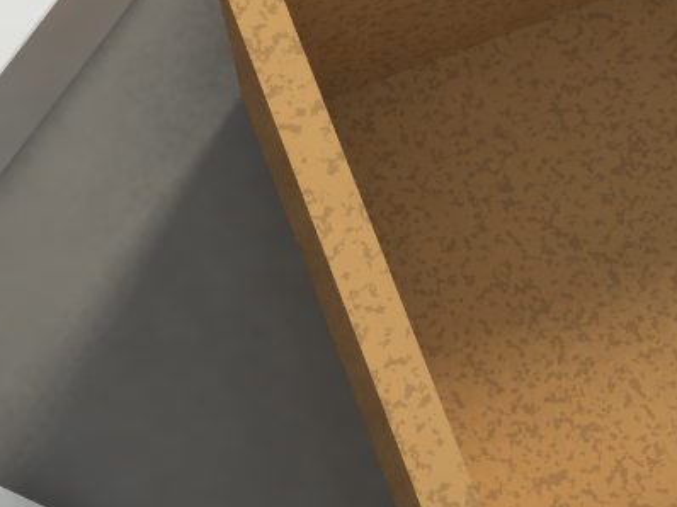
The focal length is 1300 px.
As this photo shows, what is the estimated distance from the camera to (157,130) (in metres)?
0.471

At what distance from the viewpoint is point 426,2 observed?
41.9 centimetres

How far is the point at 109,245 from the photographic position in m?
0.461

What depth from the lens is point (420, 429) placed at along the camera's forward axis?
32.5 cm

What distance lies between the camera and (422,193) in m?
0.461

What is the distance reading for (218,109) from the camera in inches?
18.59

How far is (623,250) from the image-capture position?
45.5cm
